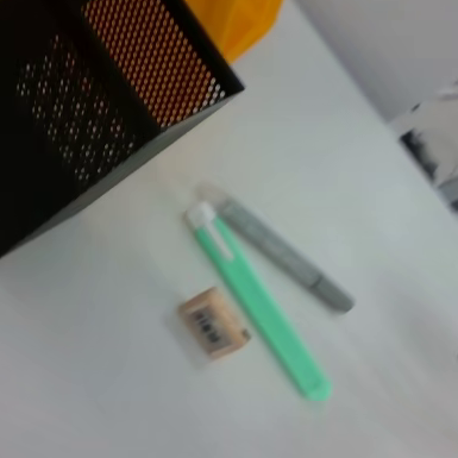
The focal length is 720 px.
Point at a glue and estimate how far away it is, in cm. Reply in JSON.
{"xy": [286, 256], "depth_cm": 44.5}
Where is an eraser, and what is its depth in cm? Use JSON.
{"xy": [214, 322], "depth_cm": 35.7}
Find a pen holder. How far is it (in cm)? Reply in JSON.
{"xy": [63, 98], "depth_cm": 24.7}
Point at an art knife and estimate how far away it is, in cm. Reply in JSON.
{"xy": [257, 301], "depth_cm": 40.2}
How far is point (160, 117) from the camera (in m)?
0.31
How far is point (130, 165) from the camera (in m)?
0.28
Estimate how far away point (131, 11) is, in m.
0.30
